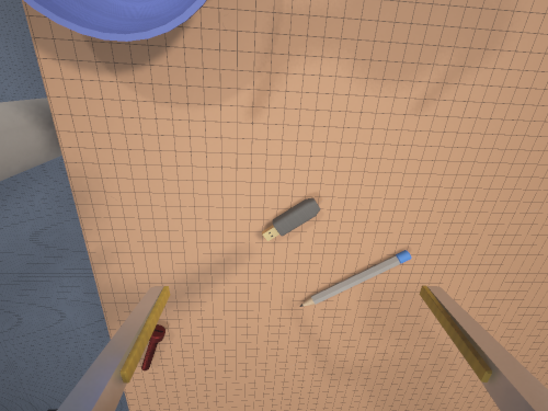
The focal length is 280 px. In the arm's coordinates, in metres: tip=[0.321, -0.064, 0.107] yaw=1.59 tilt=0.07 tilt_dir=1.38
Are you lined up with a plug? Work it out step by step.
Plug: at (292, 218)
Spot straight below the gripper: (272, 185)
Error right in the picture ~ 0.015 m
Error up in the picture ~ -0.023 m
Picture right, in the arm's axes = (cos(yaw), sin(yaw)) = (cos(1.59), sin(1.59)) = (-0.019, 1.000)
Picture up, in the arm's axes = (-sin(yaw), cos(yaw)) = (-1.000, -0.019)
Move = error right * picture right + error up * picture up = 0.015 * (-0.019, 1.000) + (-0.023) * (-1.000, -0.019) = (0.023, 0.015) m
Target = tip + move = (0.321, -0.064) + (0.023, 0.015) = (0.344, -0.049) m
Distance to move = sqrt(0.023**2 + 0.015**2) = 0.027 m
Lined up (within 0.02 m)? 0.027 >= 0.02, so no
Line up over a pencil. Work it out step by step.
Pencil: at (357, 278)
Spot straight below the gripper: (272, 185)
Error right in the picture ~ 0.077 m
Error up in the picture ~ -0.088 m
Picture right, in the arm's axes = (cos(yaw), sin(yaw)) = (cos(1.59), sin(1.59)) = (-0.019, 1.000)
Picture up, in the arm's axes = (-sin(yaw), cos(yaw)) = (-1.000, -0.019)
Move = error right * picture right + error up * picture up = 0.077 * (-0.019, 1.000) + (-0.088) * (-1.000, -0.019) = (0.087, 0.079) m
Target = tip + move = (0.321, -0.064) + (0.087, 0.079) = (0.408, 0.015) m
Distance to move = sqrt(0.087**2 + 0.079**2) = 0.118 m
Already lined up (within 0.02 m)? 0.118 >= 0.02, so no
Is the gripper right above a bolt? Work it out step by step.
Bolt: at (153, 341)
Spot straight below the gripper: (272, 185)
Error right in the picture ~ -0.109 m
Error up in the picture ~ -0.144 m
Picture right, in the arm's axes = (cos(yaw), sin(yaw)) = (cos(1.59), sin(1.59)) = (-0.019, 1.000)
Picture up, in the arm's axes = (-sin(yaw), cos(yaw)) = (-1.000, -0.019)
Move = error right * picture right + error up * picture up = -0.109 * (-0.019, 1.000) + (-0.144) * (-1.000, -0.019) = (0.146, -0.106) m
Target = tip + move = (0.321, -0.064) + (0.146, -0.106) = (0.467, -0.170) m
Distance to move = sqrt(0.146**2 + (-0.106)**2) = 0.180 m
Lined up (within 0.02 m)? 0.180 >= 0.02, so no
